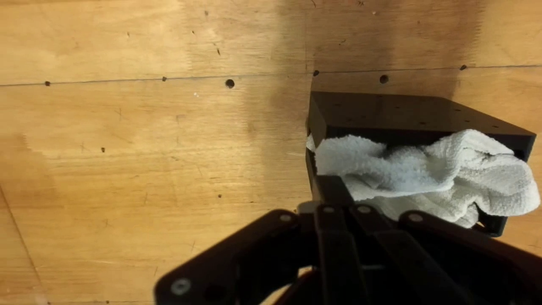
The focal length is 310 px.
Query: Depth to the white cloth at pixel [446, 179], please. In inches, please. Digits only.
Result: 7
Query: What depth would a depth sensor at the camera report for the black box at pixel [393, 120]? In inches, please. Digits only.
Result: 9
